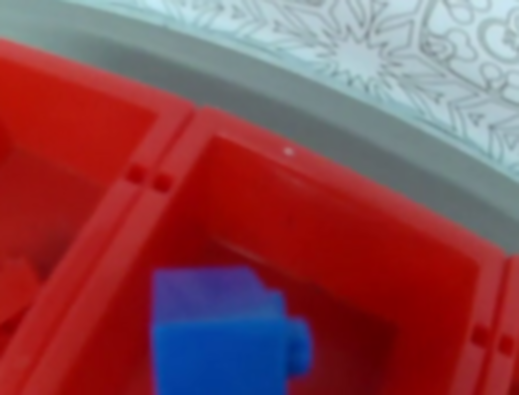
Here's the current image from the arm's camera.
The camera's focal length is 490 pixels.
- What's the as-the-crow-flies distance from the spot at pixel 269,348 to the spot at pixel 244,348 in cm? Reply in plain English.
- 0.3 centimetres or so.
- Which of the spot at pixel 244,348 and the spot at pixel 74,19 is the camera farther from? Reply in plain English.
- The more distant is the spot at pixel 74,19.
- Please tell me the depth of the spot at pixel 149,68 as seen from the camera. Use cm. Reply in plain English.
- 28.1 centimetres, roughly.
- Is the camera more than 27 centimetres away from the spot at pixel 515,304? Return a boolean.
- false
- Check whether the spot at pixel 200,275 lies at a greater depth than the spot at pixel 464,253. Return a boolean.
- false
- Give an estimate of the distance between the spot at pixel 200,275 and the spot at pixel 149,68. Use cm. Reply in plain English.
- Approximately 22.6 centimetres.
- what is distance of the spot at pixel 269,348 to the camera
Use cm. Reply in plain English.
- Around 6.3 centimetres.
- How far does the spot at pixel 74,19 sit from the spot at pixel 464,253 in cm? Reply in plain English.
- Looks like 28.4 centimetres.
